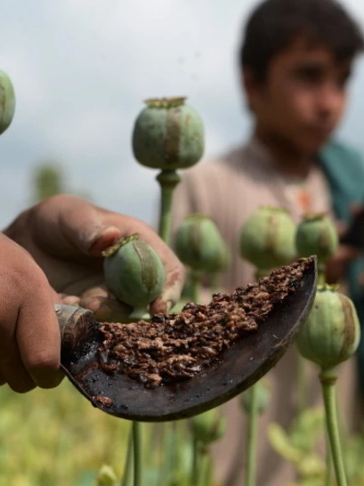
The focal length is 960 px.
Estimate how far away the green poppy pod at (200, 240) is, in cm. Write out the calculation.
Opposite edges: (200, 214), (200, 272)
Physical span ≈ 5.4 cm
Span in the image = 272 - 214 = 58 px
Distance from the camera = focal length · physical span / span in the image = 960 · 5.4 / 58 = 89.4 cm
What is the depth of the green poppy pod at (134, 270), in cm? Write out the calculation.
Opposite edges: (108, 248), (158, 298)
Physical span ≈ 4.5 cm
Span in the image = √((158 - 108)² + (298 - 248)²) = 71 px
Distance from the camera = focal length · physical span / span in the image = 960 · 4.5 / 71 = 60.8 cm
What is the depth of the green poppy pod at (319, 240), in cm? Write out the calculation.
Opposite edges: (320, 213), (320, 262)
Physical span ≈ 4.1 cm
Span in the image = 262 - 213 = 49 px
Distance from the camera = focal length · physical span / span in the image = 960 · 4.1 / 49 = 80.3 cm
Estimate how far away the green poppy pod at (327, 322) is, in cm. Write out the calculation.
Opposite edges: (347, 296), (317, 365)
Physical span ≈ 4.8 cm
Span in the image = √((347 - 317)² + (365 - 296)²) = 75 px
Distance from the camera = focal length · physical span / span in the image = 960 · 4.8 / 75 = 61.4 cm
